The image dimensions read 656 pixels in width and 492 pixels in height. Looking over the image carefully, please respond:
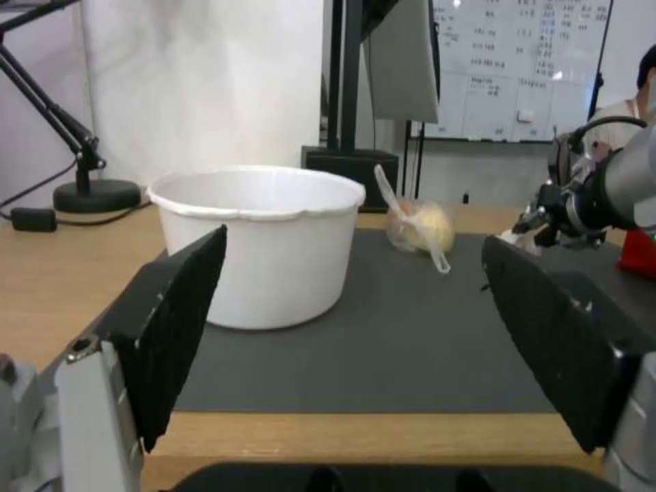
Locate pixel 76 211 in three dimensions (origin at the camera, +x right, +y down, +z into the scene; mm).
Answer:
(-452, -48, 592)

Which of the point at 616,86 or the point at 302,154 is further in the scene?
the point at 616,86

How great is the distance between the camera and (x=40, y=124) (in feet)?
2.457

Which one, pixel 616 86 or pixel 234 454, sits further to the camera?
pixel 616 86

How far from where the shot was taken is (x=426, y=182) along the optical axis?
3.184m

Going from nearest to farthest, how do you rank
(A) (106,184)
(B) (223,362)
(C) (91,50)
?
(B) (223,362)
(A) (106,184)
(C) (91,50)

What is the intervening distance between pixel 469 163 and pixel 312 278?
3.234 meters

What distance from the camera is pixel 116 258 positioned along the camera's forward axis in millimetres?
442

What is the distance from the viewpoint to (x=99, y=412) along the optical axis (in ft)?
0.203

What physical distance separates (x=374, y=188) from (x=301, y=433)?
0.530 m

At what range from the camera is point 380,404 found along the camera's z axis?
0.255 meters

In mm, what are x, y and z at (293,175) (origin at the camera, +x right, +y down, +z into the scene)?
(-48, -76, 472)

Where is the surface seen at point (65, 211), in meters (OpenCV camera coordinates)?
(-0.475, -0.048, 0.595)

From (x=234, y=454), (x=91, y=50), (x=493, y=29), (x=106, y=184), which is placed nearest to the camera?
(x=234, y=454)

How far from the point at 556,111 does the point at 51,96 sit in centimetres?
352.9

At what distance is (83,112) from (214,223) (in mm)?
706

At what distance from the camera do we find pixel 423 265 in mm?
480

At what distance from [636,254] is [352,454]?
54.0cm

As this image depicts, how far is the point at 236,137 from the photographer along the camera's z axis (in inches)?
32.05

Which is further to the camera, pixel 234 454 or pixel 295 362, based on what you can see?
pixel 295 362

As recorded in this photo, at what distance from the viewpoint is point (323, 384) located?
26.9 cm

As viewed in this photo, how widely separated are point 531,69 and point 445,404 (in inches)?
130.09

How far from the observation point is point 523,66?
9.242ft
